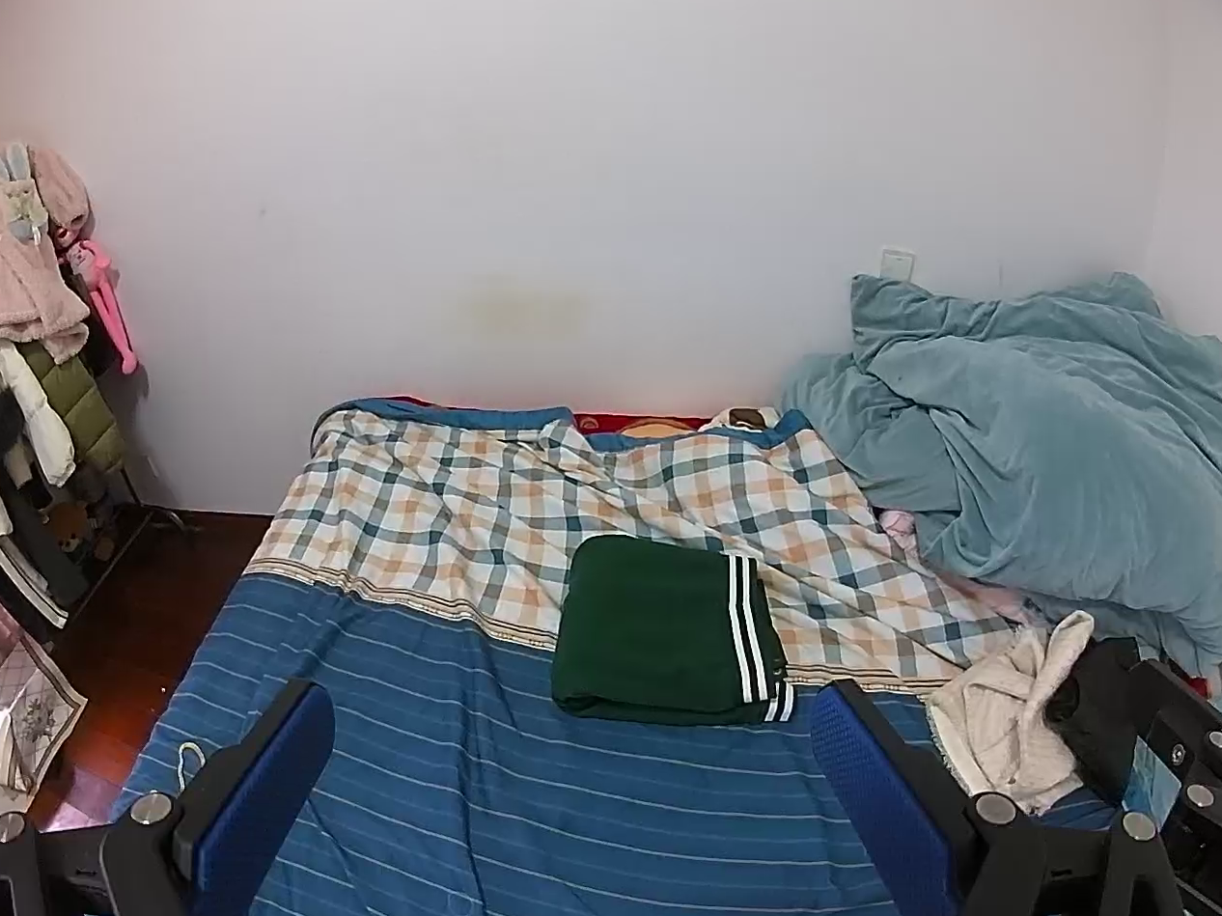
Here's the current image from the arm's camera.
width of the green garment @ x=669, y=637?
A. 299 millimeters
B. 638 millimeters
A
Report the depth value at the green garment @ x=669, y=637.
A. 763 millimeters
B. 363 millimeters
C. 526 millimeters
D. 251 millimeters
A
